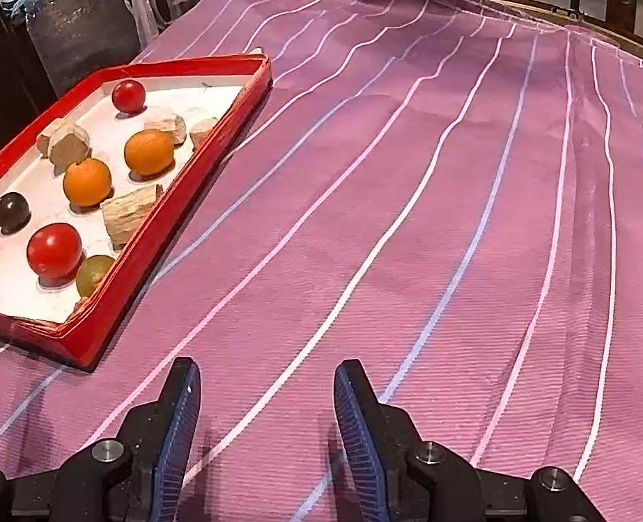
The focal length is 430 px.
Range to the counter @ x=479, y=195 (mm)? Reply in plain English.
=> The counter @ x=479, y=195 sits about 242 mm away.
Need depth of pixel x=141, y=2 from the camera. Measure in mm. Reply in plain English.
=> 455 mm from the camera.
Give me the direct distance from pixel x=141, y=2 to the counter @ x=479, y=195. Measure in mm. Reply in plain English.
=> 493 mm
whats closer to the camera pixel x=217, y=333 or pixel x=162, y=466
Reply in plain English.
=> Pixel x=162, y=466 is the nearer one.
